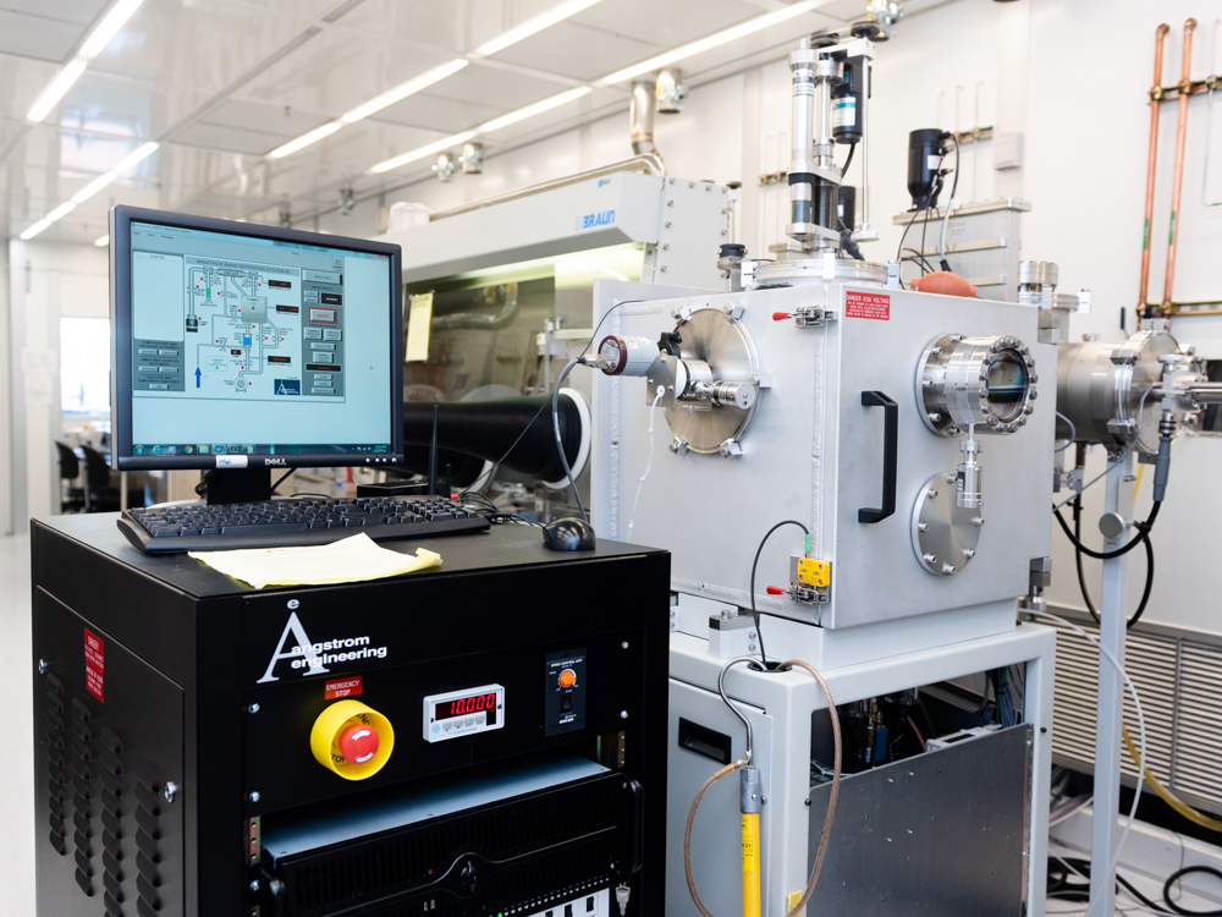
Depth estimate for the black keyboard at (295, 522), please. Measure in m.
Somewhere near 1.70m.
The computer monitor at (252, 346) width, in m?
Something like 0.39m.
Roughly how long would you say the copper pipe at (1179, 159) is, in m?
I'd guess 0.69m.
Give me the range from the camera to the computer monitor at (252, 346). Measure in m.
It's roughly 1.79m from the lens.
